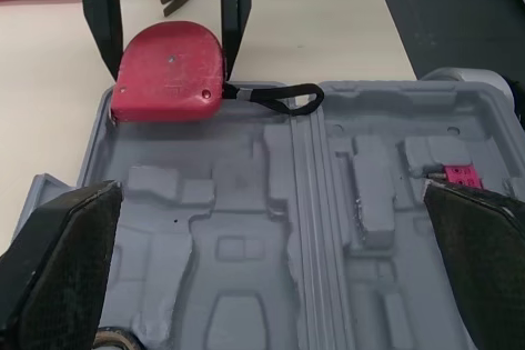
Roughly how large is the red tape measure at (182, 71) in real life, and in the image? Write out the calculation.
Real span ≈ 5.6 cm
Opposite edges: (119, 71), (223, 71)
Span in the image = 223 - 119 = 104 px
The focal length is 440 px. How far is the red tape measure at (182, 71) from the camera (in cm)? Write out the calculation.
Distance from the camera = focal length × real span / span in the image = 440 × 5.6 / 104 = 23.7 cm
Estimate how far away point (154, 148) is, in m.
0.259
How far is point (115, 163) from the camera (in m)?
0.253
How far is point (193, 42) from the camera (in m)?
0.236
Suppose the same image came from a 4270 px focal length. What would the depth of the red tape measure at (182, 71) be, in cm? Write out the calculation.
Distance from the camera = focal length × real span / span in the image = 4270 × 5.6 / 104 = 229.9 cm
